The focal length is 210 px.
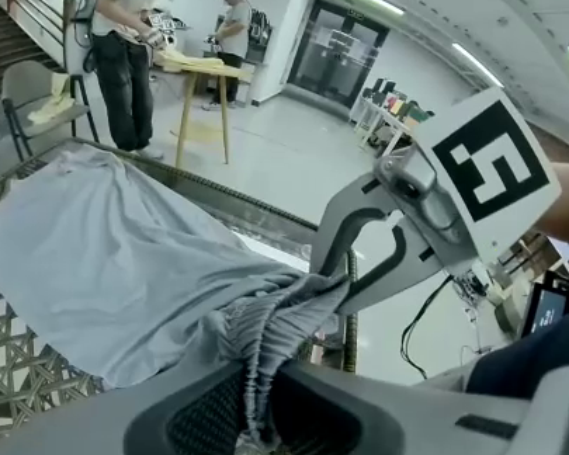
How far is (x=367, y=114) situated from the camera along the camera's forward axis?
403.9 cm

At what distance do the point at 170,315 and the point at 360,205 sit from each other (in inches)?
7.19

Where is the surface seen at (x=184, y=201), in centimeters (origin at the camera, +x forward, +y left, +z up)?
(26.1, 12.9, 3.7)

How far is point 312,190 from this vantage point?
185.1cm

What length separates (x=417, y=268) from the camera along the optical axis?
0.15 metres

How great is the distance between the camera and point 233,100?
2981mm

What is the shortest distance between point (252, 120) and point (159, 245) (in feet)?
9.52

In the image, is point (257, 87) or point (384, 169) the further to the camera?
point (257, 87)

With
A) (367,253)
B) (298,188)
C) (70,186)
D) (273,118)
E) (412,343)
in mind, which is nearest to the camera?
(70,186)

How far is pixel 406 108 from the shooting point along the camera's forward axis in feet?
8.17

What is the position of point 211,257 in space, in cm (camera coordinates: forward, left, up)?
(21.1, 7.6, -3.1)

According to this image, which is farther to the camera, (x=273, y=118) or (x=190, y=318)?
(x=273, y=118)

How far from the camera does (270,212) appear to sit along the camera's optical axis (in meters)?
0.31

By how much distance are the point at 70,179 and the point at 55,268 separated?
0.517 feet

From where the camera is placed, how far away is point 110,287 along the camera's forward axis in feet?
0.49

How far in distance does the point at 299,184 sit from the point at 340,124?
3140mm

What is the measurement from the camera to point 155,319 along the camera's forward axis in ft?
0.49
